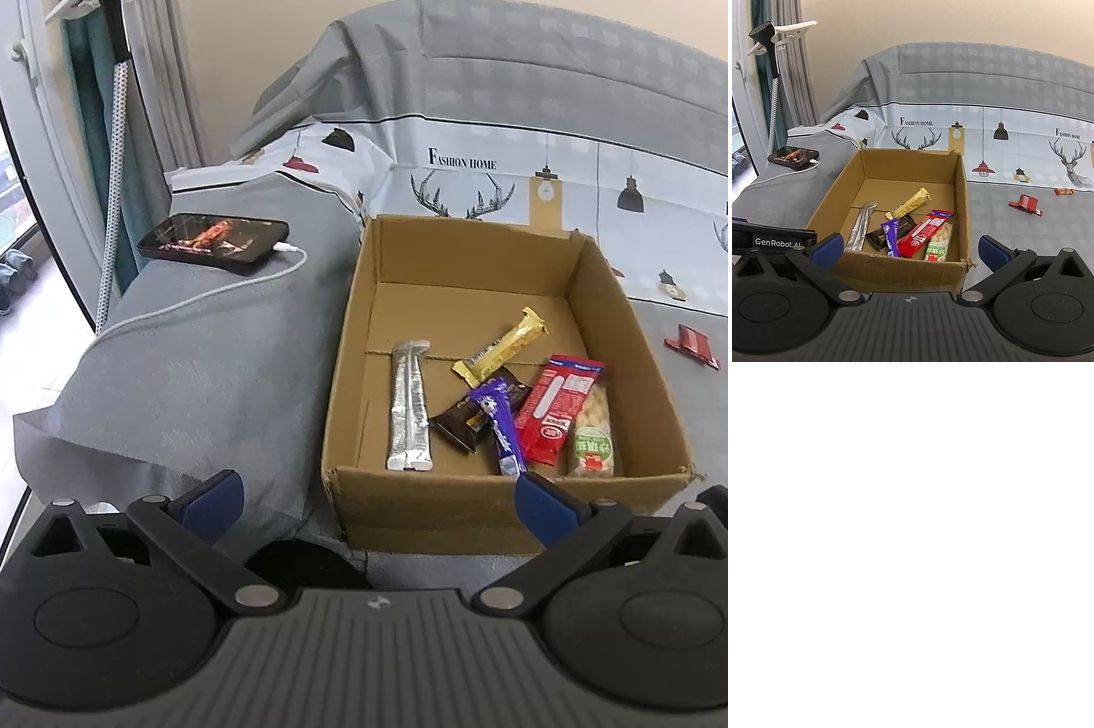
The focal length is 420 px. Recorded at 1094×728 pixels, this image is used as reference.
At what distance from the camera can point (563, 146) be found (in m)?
0.60

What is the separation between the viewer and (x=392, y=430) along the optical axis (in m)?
0.39

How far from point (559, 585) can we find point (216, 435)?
0.843ft

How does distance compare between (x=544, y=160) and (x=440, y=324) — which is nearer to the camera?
(x=440, y=324)

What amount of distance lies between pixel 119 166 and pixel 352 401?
0.61 m

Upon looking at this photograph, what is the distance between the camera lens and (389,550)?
1.118 ft

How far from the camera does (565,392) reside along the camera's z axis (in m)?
0.38

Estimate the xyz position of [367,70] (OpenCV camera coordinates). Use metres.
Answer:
(0.000, -0.503, 0.586)

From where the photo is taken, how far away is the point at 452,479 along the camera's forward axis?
253 mm

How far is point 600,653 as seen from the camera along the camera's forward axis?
1.59 inches

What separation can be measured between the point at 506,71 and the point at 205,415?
0.70 meters

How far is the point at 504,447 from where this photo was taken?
13.43 inches

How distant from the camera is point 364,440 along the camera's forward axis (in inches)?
15.41

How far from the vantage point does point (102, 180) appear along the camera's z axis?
0.71 metres

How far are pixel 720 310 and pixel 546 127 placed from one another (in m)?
0.45

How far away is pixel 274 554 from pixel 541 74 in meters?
0.80

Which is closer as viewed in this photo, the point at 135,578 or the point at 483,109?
the point at 135,578

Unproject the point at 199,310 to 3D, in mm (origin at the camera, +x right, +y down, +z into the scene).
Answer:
(-138, -45, 328)

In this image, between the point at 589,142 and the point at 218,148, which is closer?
the point at 589,142

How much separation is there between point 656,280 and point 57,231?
1.31 m

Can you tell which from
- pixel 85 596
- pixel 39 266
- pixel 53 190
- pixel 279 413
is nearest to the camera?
pixel 85 596

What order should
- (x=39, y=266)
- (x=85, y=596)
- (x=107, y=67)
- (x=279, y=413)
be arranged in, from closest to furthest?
(x=85, y=596) → (x=279, y=413) → (x=107, y=67) → (x=39, y=266)

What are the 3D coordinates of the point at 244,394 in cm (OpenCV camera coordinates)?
(-9.0, 2.2, 30.7)
